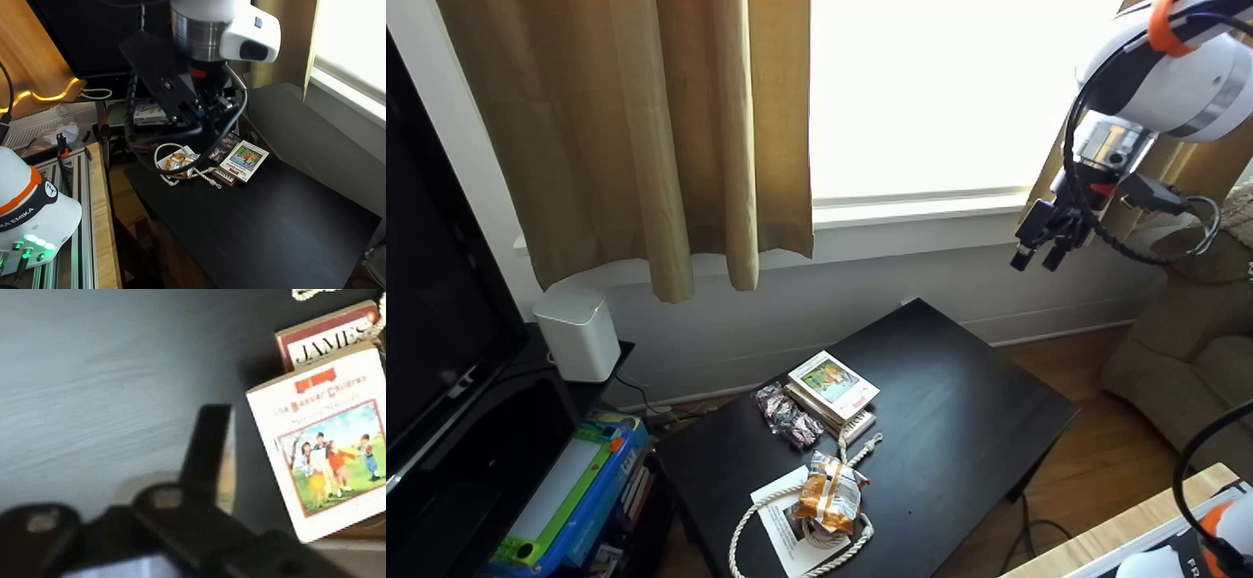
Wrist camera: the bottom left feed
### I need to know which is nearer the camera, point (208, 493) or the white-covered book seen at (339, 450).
Point (208, 493)

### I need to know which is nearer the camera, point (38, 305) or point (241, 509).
Point (38, 305)

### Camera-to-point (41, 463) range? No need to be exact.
69 centimeters

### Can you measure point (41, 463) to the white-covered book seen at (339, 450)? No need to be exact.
29 centimeters

